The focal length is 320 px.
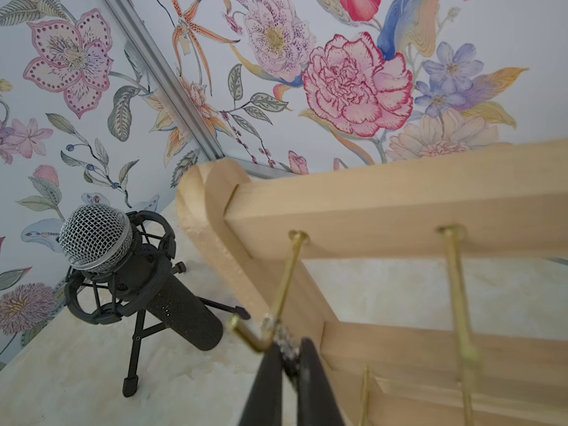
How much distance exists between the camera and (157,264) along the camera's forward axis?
0.28 meters

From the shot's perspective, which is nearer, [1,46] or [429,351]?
[429,351]

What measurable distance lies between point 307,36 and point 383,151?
163 millimetres

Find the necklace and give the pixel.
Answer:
(283, 338)

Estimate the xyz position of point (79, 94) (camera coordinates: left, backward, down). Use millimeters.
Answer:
(370, -567, -201)

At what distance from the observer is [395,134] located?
0.37m

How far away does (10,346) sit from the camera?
1.997 feet

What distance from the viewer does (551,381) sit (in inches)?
4.54

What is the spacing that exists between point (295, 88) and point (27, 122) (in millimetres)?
459

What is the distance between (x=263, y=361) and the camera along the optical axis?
87 mm

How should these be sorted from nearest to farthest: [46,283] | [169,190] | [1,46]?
[1,46] < [46,283] < [169,190]

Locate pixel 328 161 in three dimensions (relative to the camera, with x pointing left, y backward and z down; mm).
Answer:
(-71, -501, -79)

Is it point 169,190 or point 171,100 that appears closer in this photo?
point 171,100

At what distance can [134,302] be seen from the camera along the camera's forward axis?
0.27 m

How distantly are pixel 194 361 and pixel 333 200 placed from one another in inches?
15.29

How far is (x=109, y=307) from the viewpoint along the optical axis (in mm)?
268

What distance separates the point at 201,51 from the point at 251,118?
13.3 cm

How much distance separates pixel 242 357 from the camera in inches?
15.22
